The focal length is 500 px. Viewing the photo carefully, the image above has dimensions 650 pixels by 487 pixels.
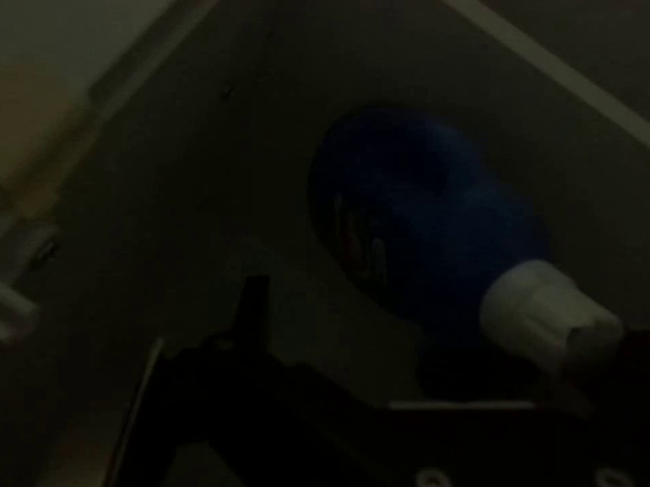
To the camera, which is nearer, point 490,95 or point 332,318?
point 490,95

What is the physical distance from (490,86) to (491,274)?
0.063 metres

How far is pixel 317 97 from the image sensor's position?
0.215 metres

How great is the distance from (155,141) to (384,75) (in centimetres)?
8.7

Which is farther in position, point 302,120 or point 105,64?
point 302,120

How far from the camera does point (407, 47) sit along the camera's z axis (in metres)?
0.171

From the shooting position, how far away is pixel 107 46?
0.373 ft

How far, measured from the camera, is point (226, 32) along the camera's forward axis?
156 mm

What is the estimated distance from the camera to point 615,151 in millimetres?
161

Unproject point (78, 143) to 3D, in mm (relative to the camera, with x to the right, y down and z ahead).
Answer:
(-55, -22, 109)

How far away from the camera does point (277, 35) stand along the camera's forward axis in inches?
7.80

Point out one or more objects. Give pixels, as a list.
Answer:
- cabinet (209, 175)

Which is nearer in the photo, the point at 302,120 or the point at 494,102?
the point at 494,102

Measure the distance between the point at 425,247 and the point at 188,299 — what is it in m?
0.229

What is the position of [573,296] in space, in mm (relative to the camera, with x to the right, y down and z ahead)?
(71, 15, 143)

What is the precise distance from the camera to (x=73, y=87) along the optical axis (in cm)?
10.8

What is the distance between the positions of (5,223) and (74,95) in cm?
3.1

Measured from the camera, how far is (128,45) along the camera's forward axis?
0.378 feet
